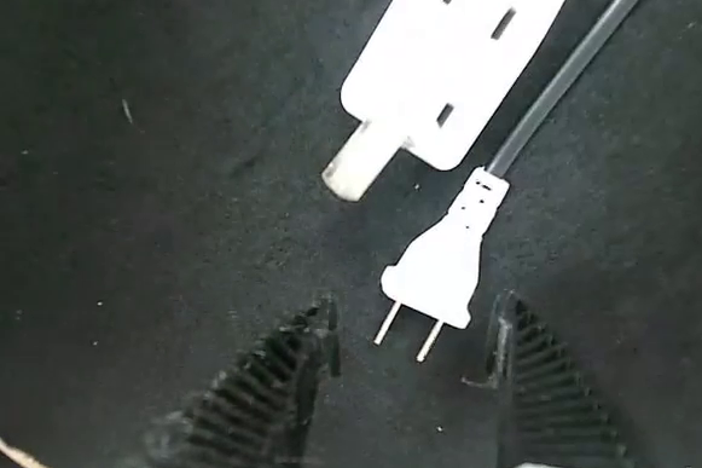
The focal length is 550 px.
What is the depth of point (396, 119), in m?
0.114
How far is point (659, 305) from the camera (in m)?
0.152
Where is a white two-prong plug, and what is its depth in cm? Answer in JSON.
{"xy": [433, 281], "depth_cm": 13.9}
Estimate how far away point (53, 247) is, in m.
0.141
